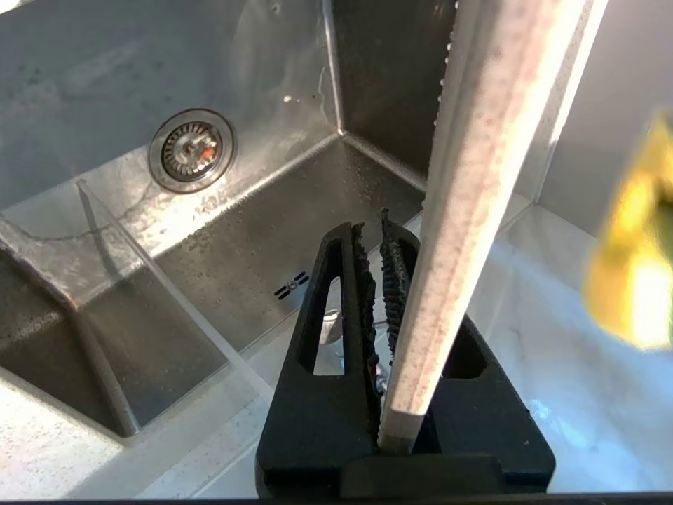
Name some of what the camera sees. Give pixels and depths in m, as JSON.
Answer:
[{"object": "steel sink", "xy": [55, 231], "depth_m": 0.517}]

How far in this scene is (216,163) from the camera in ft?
2.018

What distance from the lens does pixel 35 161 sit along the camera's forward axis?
1.510ft

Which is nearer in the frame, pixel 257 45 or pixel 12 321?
pixel 12 321

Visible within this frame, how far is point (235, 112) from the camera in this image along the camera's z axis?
58.9cm

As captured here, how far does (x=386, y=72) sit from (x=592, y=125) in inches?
12.43

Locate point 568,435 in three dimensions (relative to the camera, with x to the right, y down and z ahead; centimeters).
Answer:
(30.1, 23.8, 58.5)

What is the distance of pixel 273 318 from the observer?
0.570 meters

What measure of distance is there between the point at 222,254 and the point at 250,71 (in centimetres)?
24.4

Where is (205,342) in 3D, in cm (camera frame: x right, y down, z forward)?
(-16.4, 11.2, 55.3)

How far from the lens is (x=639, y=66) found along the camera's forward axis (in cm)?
55.2

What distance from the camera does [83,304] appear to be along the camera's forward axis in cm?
58.1

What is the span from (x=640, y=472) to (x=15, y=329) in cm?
72.2

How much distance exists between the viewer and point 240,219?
0.655 metres

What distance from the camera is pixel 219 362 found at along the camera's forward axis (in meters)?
0.541

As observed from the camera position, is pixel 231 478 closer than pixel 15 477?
No

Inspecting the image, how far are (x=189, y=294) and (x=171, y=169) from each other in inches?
6.46
